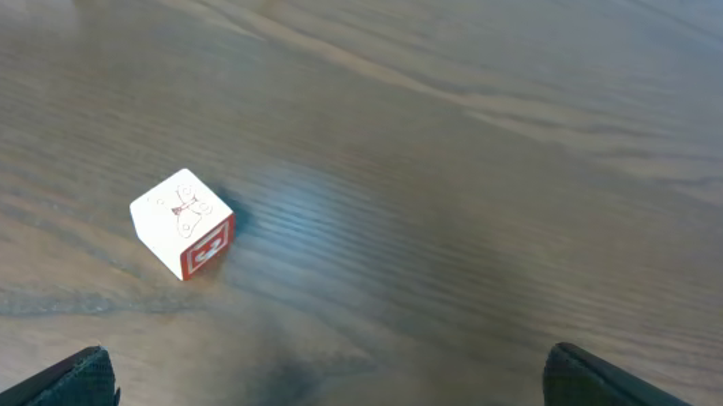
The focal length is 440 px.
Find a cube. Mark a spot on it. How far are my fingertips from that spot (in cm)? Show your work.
Where the fingertips would meet: at (321, 380), depth: about 9.5 cm
Cube: at (182, 215), depth: about 18.0 cm
Ahead = object depth - fingertip depth = 18.0 - 9.5 = 8.5 cm
Right of the fingertips: about -5.7 cm
Down from the fingertips: about -3.6 cm
Distance = sqrt(ahead^2 + right^2 + down^2) = sqrt(8.5^2 + (-5.7)^2 + (-3.6)^2) = 10.8 cm
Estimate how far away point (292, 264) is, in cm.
21.1
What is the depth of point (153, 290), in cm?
19.1
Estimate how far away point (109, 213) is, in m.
0.205
